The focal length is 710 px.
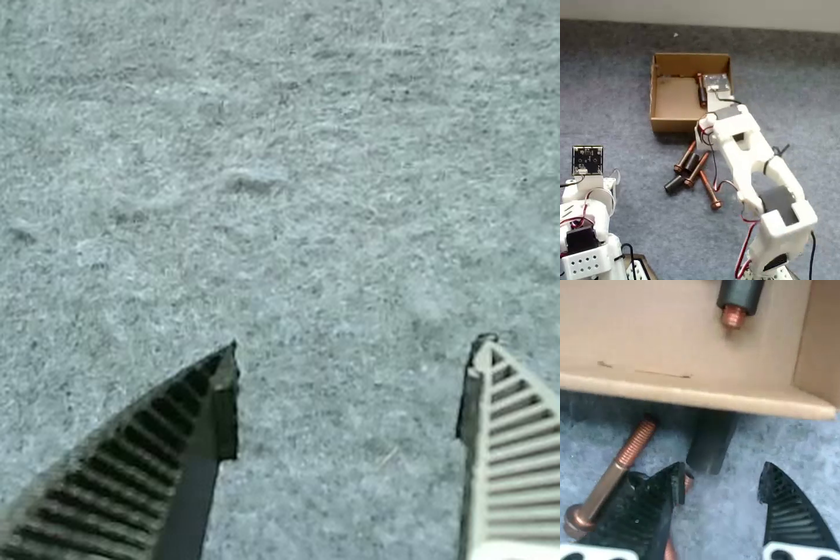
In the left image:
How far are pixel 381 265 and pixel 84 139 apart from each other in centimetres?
9.5

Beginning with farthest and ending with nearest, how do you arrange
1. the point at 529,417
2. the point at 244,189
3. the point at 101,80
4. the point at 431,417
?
the point at 101,80, the point at 244,189, the point at 431,417, the point at 529,417

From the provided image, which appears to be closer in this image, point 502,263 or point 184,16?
point 502,263

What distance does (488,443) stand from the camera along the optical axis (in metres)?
0.099

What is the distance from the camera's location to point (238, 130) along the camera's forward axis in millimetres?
194

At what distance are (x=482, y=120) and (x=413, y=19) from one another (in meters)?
0.037

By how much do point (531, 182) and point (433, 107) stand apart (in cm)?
3.2

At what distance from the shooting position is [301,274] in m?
0.176

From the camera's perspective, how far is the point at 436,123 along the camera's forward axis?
182mm

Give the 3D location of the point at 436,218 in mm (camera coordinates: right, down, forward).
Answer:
(38, -15, 173)

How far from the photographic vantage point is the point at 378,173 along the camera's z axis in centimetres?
18.1

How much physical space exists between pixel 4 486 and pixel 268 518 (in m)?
0.066

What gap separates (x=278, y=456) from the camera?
0.162 meters

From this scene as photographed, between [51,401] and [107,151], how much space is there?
0.232ft

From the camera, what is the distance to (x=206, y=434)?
0.115 metres

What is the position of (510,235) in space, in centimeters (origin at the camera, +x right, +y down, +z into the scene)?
(5.4, -1.1, 16.8)

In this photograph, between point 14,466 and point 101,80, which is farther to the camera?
point 101,80

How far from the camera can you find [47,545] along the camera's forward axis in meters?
0.085

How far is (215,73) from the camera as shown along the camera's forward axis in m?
0.202

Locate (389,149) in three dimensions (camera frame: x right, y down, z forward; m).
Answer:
(0.028, -0.033, 0.182)

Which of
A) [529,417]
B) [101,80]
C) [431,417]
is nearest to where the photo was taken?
[529,417]

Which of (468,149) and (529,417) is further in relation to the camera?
(468,149)

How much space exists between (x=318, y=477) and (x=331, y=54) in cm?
11.3
